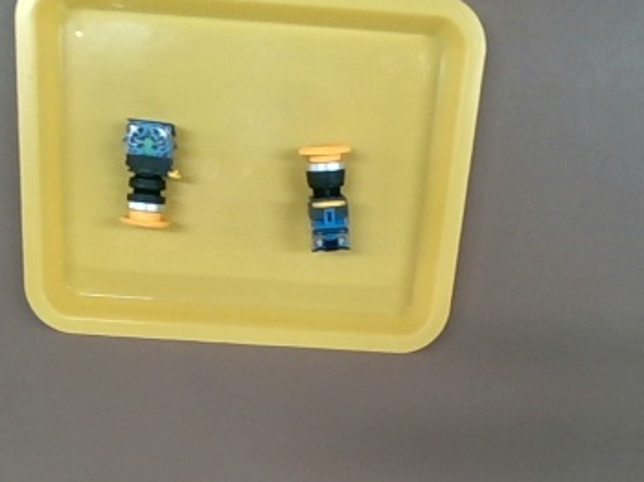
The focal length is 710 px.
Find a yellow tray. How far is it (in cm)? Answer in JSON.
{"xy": [238, 293], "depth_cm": 58.5}
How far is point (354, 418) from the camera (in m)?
0.617
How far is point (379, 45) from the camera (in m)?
0.529
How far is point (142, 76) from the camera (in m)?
0.534
